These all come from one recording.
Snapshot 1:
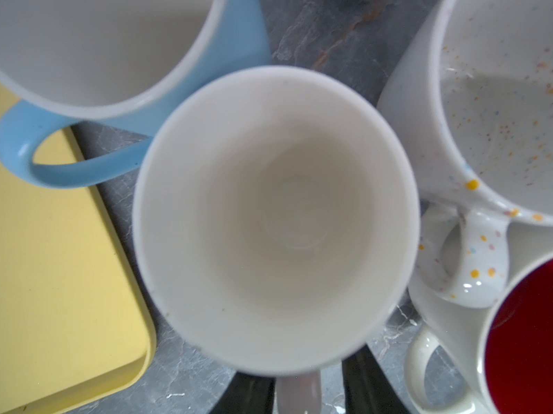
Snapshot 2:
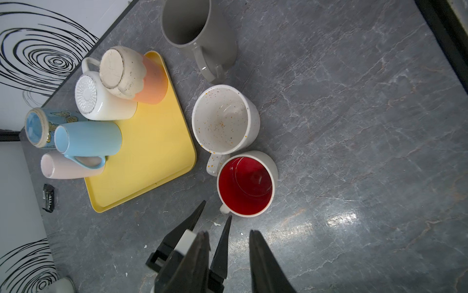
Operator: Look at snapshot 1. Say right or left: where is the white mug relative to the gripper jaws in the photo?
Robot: Right
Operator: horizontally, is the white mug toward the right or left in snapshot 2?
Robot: Left
